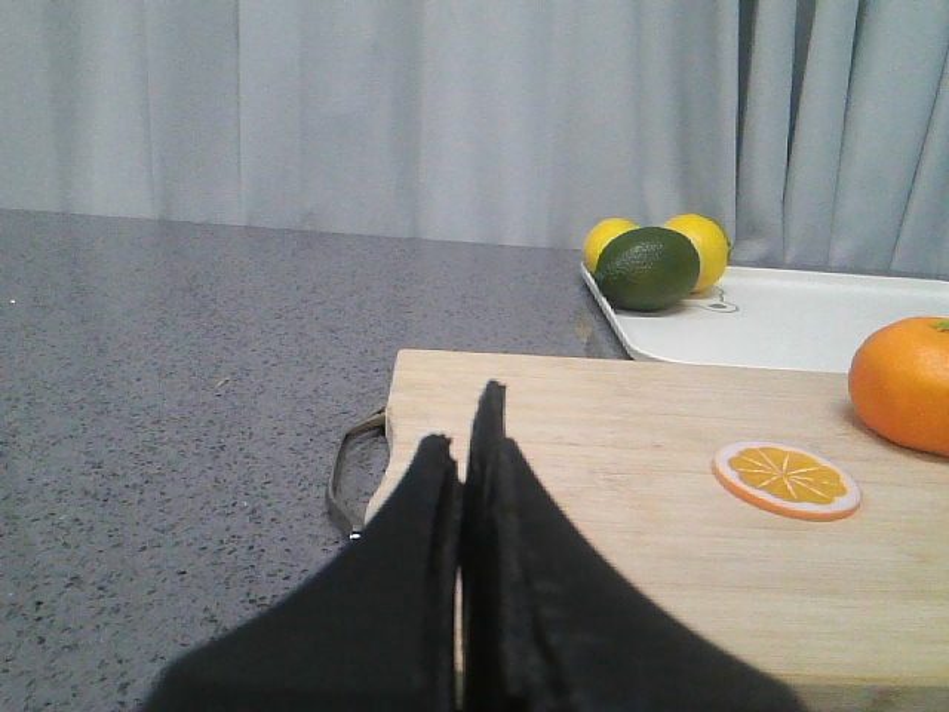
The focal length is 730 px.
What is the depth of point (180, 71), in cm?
70.6
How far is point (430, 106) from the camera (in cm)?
73.3
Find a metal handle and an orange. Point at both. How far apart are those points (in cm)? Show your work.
Metal handle: at (344, 518), depth ~ 27.9 cm
Orange: at (897, 381), depth ~ 34.0 cm
Offset across the image ~ 25.0 cm
Depth offset = 34.0 - 27.9 = 6.1 cm
Straight-line distance = sqrt(offset across the image**2 + depth offset**2) = sqrt(25.0**2 + 6.1**2) = 25.7 cm
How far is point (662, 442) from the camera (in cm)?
33.6
